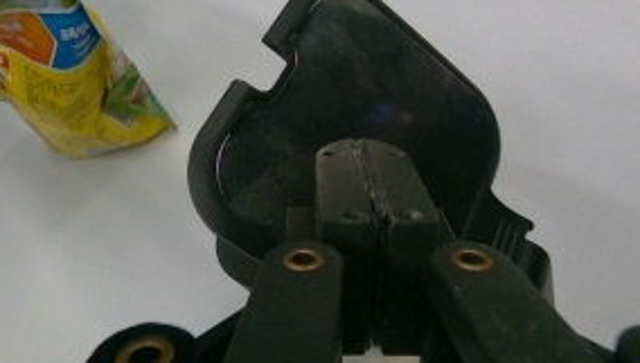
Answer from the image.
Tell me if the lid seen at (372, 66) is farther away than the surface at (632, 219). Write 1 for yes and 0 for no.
0
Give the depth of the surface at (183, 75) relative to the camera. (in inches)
14 in.
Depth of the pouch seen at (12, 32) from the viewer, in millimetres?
228 mm.
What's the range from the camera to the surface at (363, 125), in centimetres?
13 cm.
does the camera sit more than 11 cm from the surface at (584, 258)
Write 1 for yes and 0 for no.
1
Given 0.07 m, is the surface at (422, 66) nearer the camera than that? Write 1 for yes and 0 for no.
0
